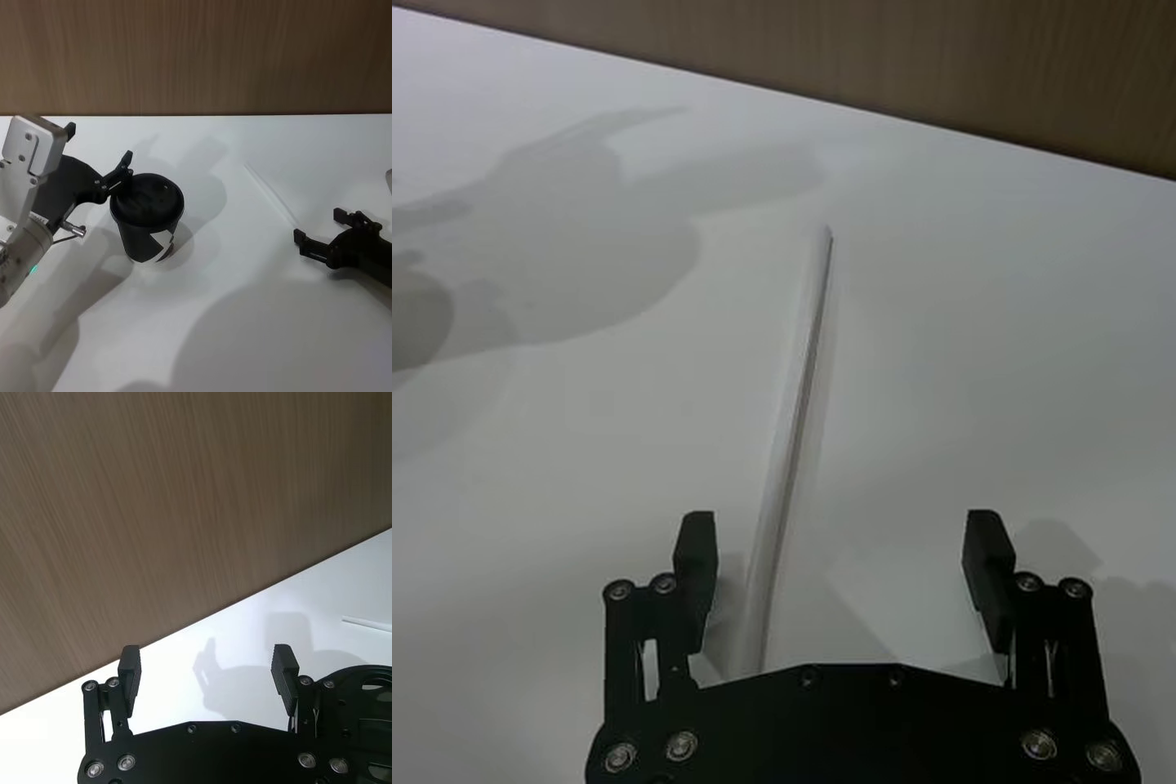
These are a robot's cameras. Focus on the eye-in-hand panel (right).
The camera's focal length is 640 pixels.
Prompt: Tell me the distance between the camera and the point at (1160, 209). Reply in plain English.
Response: 11.7 inches.

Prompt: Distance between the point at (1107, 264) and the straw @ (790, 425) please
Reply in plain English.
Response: Approximately 6.4 inches.

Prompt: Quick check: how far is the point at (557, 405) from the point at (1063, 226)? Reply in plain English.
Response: About 9.2 inches apart.

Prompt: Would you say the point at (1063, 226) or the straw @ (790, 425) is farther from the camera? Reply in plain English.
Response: The point at (1063, 226) is the more distant one.

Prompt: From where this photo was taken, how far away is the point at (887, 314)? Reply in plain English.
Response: Close to 10.1 inches.

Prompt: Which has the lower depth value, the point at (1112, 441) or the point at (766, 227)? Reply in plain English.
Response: The closer one is the point at (1112, 441).

